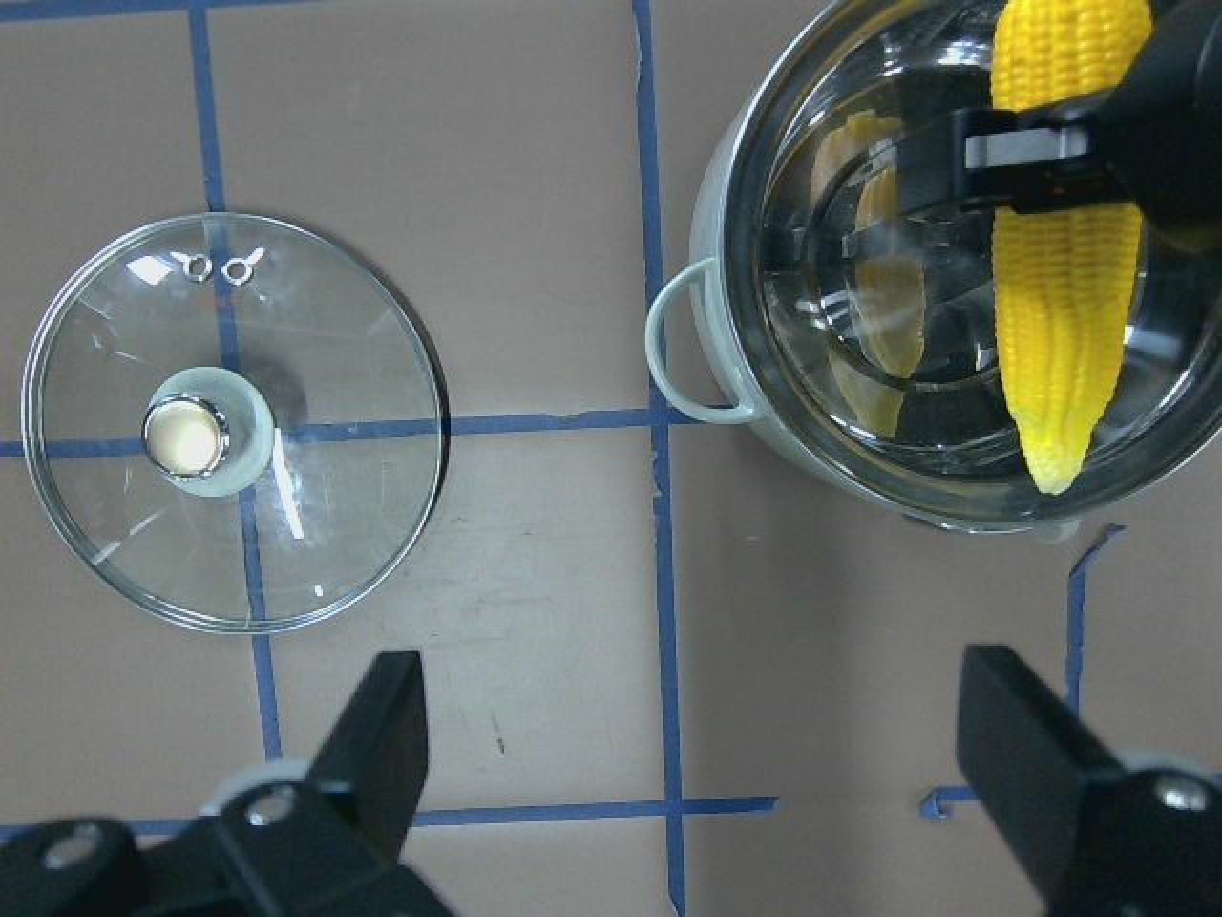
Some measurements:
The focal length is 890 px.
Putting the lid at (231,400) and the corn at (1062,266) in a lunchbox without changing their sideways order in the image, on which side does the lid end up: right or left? left
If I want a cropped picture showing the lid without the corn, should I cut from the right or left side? right
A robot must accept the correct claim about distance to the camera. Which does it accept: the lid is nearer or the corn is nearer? the corn is nearer
